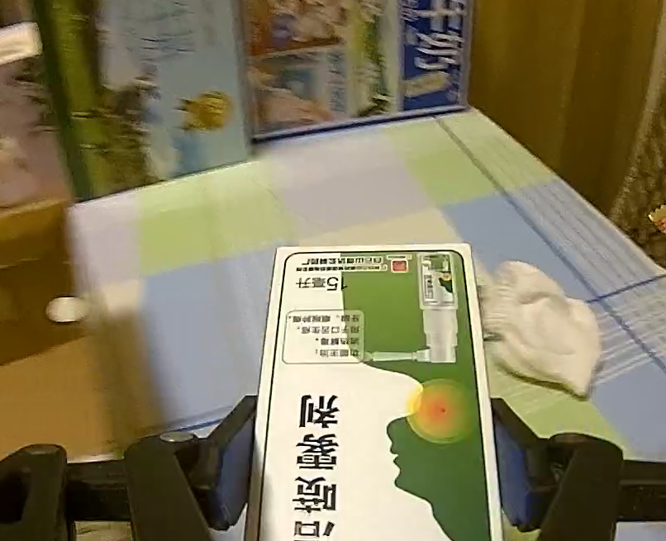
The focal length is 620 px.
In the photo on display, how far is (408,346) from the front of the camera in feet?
0.483

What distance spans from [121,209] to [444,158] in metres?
0.361

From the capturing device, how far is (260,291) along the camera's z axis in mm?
524

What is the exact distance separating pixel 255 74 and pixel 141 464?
63.0 cm

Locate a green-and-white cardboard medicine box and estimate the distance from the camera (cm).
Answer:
(380, 396), 13.8 cm

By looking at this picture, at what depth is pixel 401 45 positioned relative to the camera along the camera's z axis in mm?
692

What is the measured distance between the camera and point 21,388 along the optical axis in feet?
1.444

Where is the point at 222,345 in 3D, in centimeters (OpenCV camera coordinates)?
(-8.7, 5.9, 47.8)

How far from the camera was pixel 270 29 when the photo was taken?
64.1 centimetres

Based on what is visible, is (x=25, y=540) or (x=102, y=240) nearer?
(x=25, y=540)

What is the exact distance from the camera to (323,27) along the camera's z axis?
25.79 inches

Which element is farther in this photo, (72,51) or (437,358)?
(72,51)

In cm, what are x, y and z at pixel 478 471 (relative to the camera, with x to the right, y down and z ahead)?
(3.0, 4.3, 12.4)

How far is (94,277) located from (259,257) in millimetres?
157

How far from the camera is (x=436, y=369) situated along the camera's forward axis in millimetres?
142

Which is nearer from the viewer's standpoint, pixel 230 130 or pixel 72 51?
pixel 72 51

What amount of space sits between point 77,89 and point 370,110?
1.141 ft

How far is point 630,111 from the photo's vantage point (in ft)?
3.414
